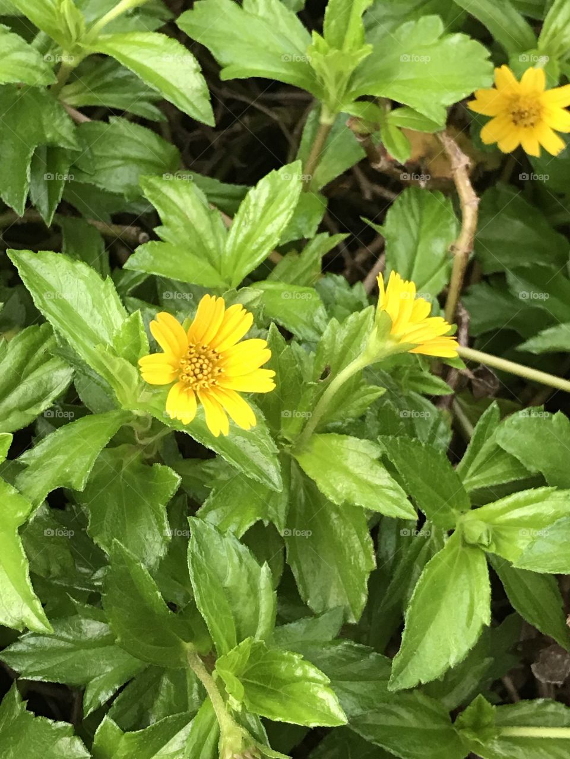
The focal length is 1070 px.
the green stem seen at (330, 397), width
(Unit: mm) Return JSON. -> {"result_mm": 2}
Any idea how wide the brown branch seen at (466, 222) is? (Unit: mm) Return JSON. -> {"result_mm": 3}
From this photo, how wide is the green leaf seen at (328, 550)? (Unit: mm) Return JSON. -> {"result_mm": 17}
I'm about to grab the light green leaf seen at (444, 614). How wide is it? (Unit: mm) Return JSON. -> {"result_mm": 15}
